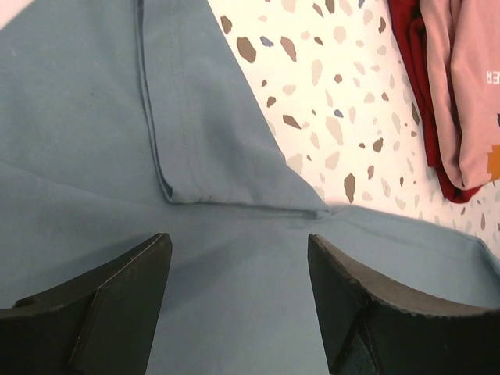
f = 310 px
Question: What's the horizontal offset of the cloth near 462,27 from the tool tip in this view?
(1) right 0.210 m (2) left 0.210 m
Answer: (1)

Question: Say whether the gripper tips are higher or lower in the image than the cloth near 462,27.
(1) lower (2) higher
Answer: (1)

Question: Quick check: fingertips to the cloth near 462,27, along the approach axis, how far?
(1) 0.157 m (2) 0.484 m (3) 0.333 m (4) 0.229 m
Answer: (4)

